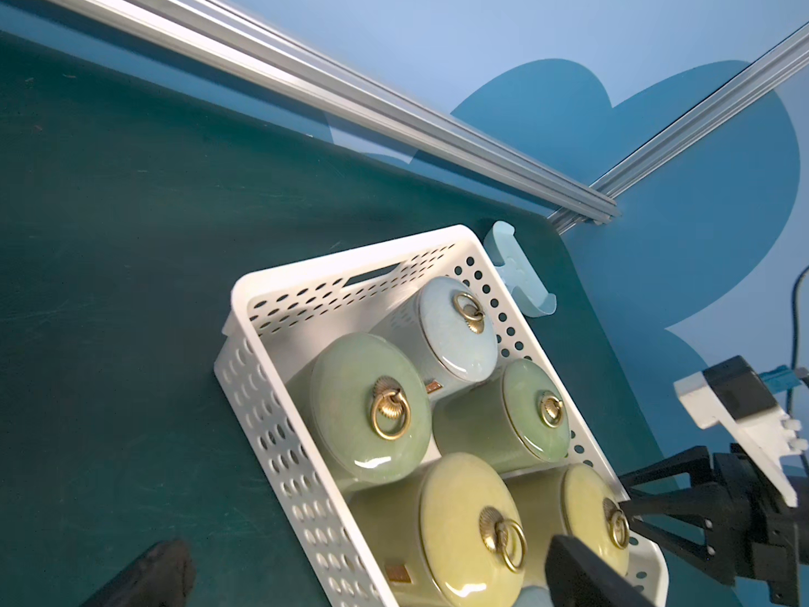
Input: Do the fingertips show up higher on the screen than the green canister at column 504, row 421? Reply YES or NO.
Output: NO
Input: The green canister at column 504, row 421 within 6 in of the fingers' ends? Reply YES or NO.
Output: NO
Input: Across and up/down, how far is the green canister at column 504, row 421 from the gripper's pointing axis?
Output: right 3.6 in, then down 3.1 in
